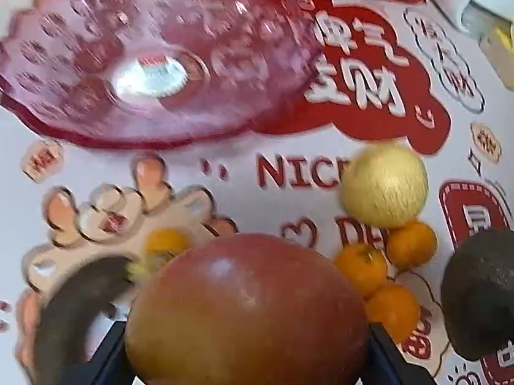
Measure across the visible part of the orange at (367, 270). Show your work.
Actual size ≈ 3.7 cm
Endpoints: (347, 245), (381, 286)
Size in pixels = √((381 − 347)² + (286 − 245)²) = 53 px
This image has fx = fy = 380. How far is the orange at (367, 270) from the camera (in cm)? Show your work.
Distance = focal length × actual size / size in pixels = 380 × 3.7 / 53 = 26.5 cm
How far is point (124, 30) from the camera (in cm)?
34.0
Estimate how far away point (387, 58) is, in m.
0.401
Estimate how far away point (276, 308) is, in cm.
8.3
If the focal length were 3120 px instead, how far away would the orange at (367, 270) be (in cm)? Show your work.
Distance = focal length × actual size / size in pixels = 3120 × 3.7 / 53 = 217.8 cm
